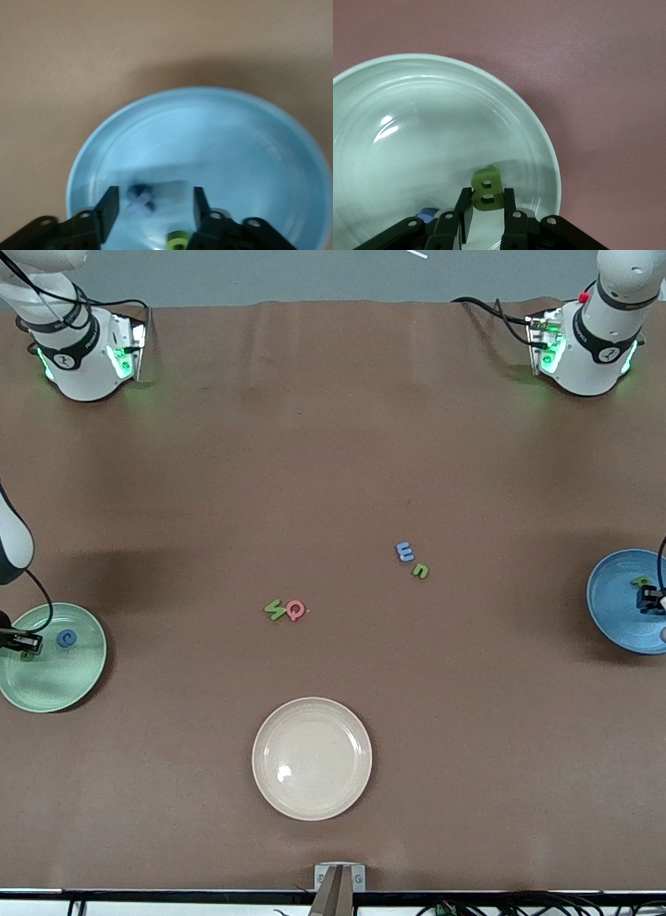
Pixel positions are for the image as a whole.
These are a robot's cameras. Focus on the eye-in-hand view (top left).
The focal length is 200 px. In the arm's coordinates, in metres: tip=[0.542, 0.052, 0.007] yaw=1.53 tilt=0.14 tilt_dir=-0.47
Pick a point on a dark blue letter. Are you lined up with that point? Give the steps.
Dark blue letter: pixel (139, 200)
Spot straight below the gripper: (156, 195)
Offset right in the image: about -0.015 m
Offset up in the image: about -0.001 m
Image right, in the arm's axes = (cos(yaw), sin(yaw)) = (cos(1.53), sin(1.53)) = (0.041, 0.999)
Image up, in the arm's axes = (-sin(yaw), cos(yaw)) = (-0.999, 0.041)
Move = offset right * image right + offset up * image up = -0.015 * (0.041, 0.999) + (-0.001) * (-0.999, 0.041) = (0.000, -0.015) m
Target = tip + move = (0.542, 0.052) + (0.000, -0.015) = (0.542, 0.037) m
Distance to move = sqrt(0.000^2 + (-0.015)^2) = 0.015 m
Lined up (within 0.02 m)? 0.015 < 0.02, so yes
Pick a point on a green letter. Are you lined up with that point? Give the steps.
Green letter: pixel (177, 240)
Spot straight below the gripper: (156, 195)
Offset right in the image: about 0.018 m
Offset up in the image: about -0.041 m
Image right, in the arm's axes = (cos(yaw), sin(yaw)) = (cos(1.53), sin(1.53)) = (0.041, 0.999)
Image up, in the arm's axes = (-sin(yaw), cos(yaw)) = (-0.999, 0.041)
Move = offset right * image right + offset up * image up = 0.018 * (0.041, 0.999) + (-0.041) * (-0.999, 0.041) = (0.042, 0.016) m
Target = tip + move = (0.542, 0.052) + (0.042, 0.016) = (0.584, 0.068) m
Distance to move = sqrt(0.042^2 + 0.016^2) = 0.045 m
Lined up (within 0.02 m)? 0.045 >= 0.02, so no
